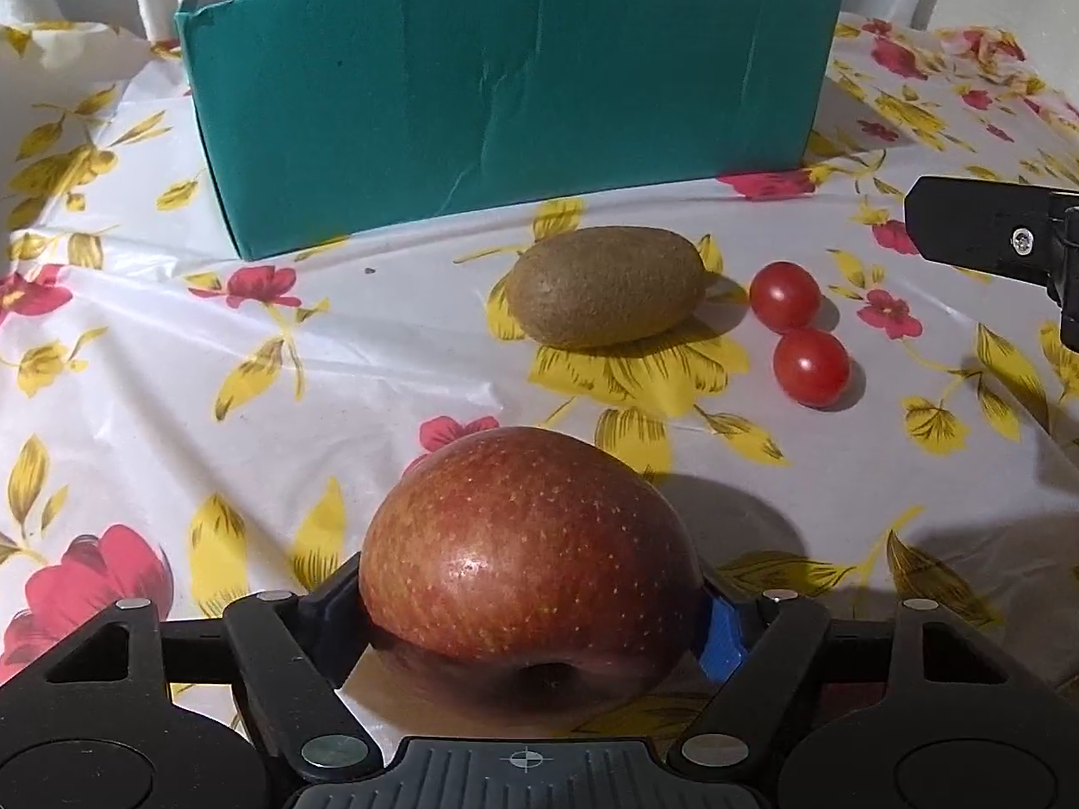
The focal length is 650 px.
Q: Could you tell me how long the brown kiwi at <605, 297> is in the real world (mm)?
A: 68
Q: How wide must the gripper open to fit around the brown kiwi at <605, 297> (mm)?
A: 39
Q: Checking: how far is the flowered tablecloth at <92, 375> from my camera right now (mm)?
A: 204
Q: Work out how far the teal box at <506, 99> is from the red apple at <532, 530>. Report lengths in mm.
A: 187
